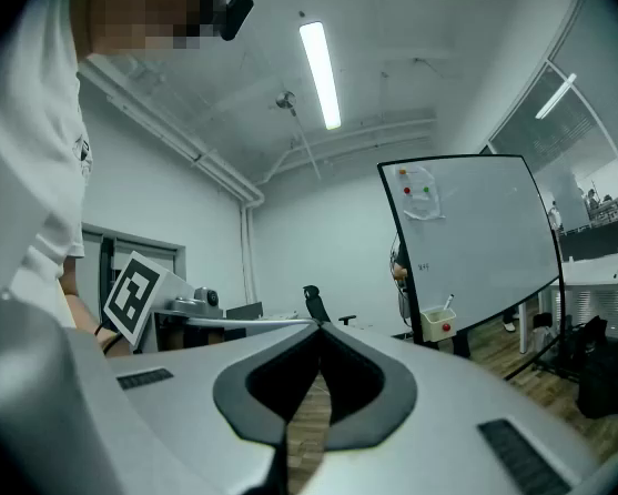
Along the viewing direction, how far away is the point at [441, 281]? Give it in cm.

~60.9 cm.

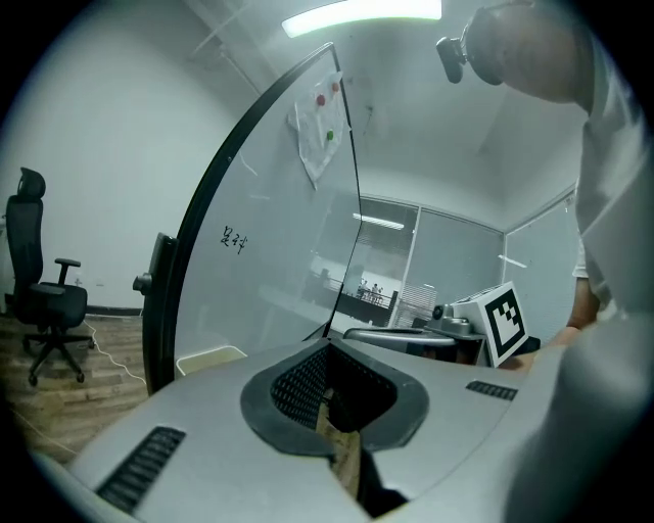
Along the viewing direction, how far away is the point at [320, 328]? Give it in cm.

~97.9 cm.

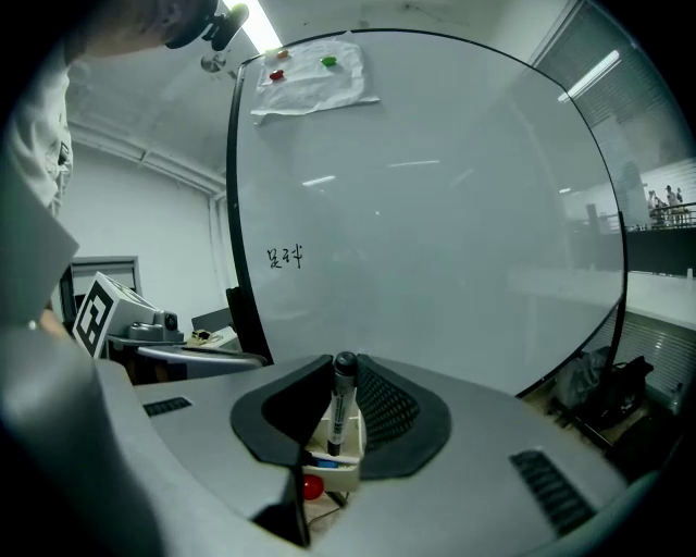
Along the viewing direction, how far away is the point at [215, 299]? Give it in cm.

~189.9 cm.

